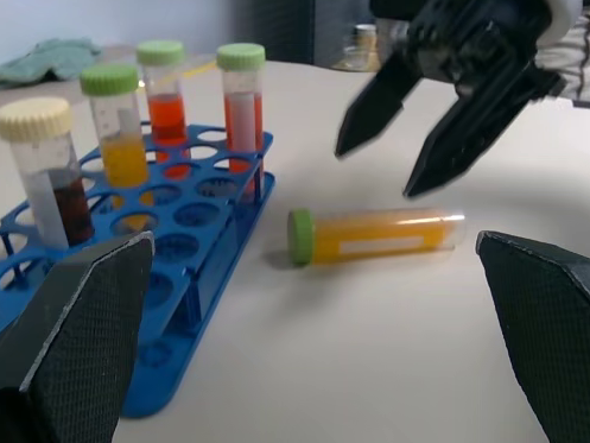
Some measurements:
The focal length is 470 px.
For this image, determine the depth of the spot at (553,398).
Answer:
78 millimeters.
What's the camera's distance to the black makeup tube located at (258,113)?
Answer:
Not in frame.
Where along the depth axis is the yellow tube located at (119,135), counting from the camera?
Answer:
284 millimeters.
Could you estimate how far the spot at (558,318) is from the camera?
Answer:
76 millimeters.
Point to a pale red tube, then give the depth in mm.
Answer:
(240,99), 328 millimeters
